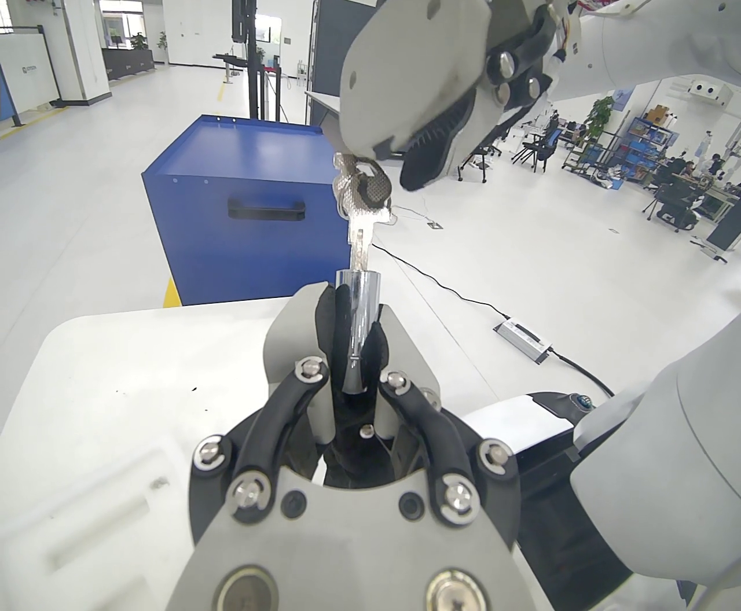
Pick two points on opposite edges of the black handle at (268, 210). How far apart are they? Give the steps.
Actual span ≈ 13.8 cm
Opposite edges: (227, 208), (304, 212)
Span in the image = sqrt((304 - 227)^2 + (212 - 208)^2) = 77 px
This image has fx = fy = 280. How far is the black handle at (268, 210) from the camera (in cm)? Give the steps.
Depth = focal length * actual span / span in the image = 280 * 13.8 / 77 = 50.2 cm
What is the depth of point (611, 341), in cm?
171.0
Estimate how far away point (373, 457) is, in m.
0.125
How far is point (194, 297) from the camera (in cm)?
60.4
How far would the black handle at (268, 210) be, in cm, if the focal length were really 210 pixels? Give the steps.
Depth = focal length * actual span / span in the image = 210 * 13.8 / 77 = 37.6 cm
